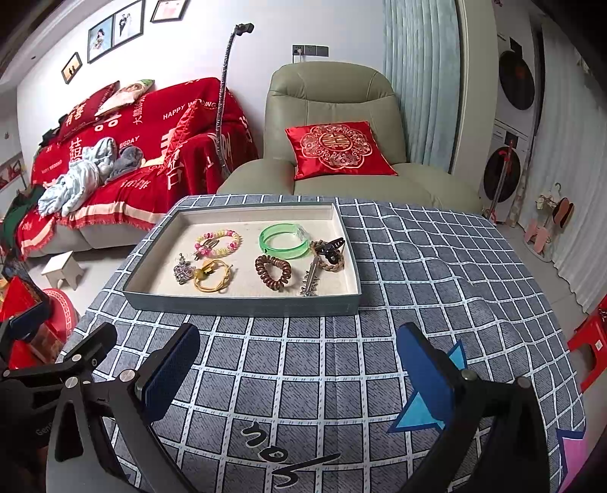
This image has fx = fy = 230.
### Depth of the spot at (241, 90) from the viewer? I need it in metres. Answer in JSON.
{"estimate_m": 1.313}

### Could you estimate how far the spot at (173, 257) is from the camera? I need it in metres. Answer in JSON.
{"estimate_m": 0.337}

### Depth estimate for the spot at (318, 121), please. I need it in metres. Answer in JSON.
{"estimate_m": 1.048}

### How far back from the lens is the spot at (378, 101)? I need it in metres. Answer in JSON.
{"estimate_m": 1.041}

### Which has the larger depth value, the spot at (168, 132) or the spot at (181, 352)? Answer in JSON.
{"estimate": "spot at (168, 132)"}

